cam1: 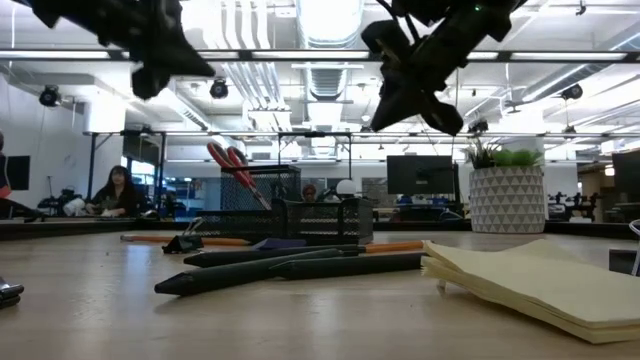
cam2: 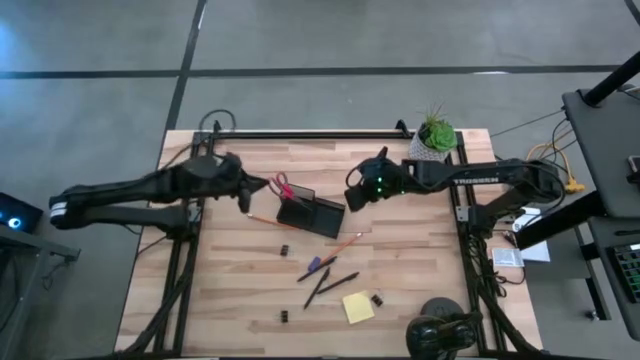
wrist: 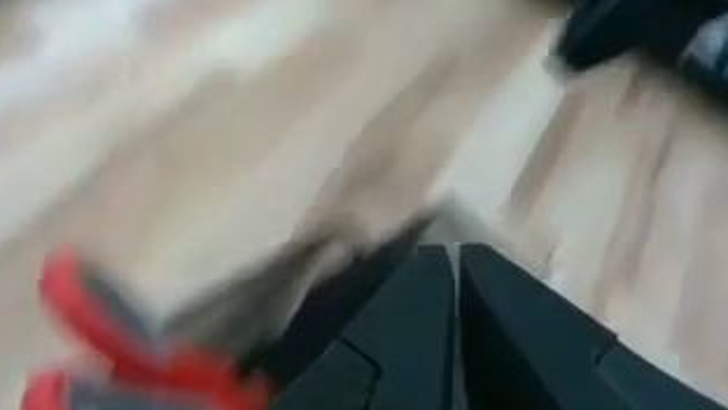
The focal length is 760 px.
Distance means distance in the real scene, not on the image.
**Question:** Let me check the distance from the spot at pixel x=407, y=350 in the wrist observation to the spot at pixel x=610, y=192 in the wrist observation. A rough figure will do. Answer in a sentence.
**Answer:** distance from the spot at pixel x=407, y=350 in the wrist observation to the spot at pixel x=610, y=192 in the wrist observation is roughly 51 cm

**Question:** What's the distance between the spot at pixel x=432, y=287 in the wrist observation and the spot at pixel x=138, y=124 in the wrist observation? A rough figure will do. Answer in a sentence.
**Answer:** The estimated distance from the spot at pixel x=138, y=124 in the wrist observation to the spot at pixel x=432, y=287 in the wrist observation is 37 cm.

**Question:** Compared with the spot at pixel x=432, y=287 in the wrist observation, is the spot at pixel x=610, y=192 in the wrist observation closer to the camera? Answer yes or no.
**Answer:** No.

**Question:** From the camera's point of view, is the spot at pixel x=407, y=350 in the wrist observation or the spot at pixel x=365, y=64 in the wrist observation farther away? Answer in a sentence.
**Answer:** Of the spot at pixel x=365, y=64 in the wrist observation and the spot at pixel x=407, y=350 in the wrist observation, the more distant from the viewpoint is the spot at pixel x=365, y=64 in the wrist observation.

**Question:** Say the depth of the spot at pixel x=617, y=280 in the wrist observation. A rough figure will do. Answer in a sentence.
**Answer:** Along the camera's viewing axis, the spot at pixel x=617, y=280 in the wrist observation is 49 cm out.

